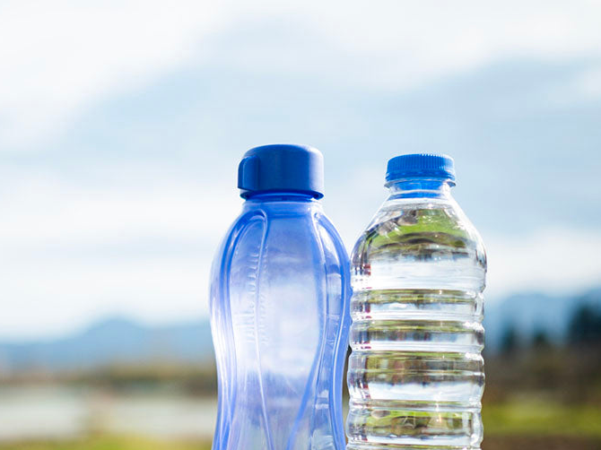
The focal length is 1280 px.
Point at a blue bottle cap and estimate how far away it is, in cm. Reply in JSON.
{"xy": [282, 170], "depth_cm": 61.8}
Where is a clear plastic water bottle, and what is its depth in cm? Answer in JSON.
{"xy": [416, 386], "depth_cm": 65.9}
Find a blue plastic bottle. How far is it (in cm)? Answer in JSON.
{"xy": [279, 373], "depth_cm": 61.5}
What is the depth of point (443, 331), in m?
0.671
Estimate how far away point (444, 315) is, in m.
0.672
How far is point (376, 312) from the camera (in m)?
0.668
